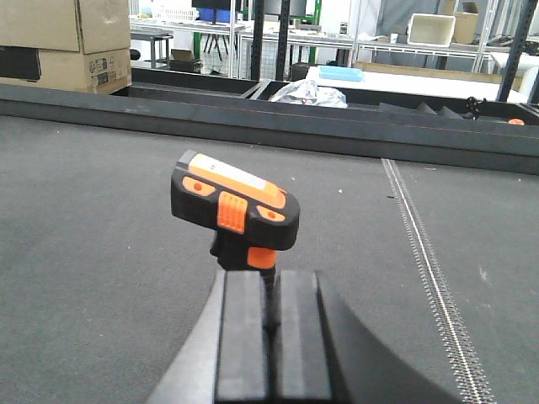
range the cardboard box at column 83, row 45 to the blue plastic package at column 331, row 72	152.9cm
